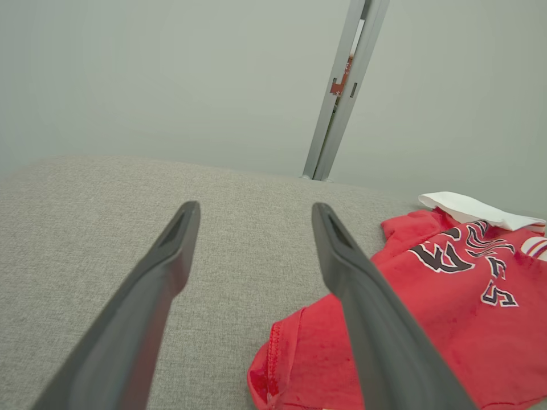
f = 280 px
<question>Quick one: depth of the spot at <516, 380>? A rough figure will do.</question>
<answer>22cm</answer>
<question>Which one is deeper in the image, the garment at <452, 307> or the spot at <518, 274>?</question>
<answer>the spot at <518, 274></answer>
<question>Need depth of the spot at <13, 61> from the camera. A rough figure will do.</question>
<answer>57cm</answer>
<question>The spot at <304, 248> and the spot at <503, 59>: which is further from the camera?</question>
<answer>the spot at <503, 59></answer>
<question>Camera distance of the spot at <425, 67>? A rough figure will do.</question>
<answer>67cm</answer>
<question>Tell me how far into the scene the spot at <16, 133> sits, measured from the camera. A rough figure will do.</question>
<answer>65cm</answer>
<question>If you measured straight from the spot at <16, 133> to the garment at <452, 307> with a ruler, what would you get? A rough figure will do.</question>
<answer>96cm</answer>
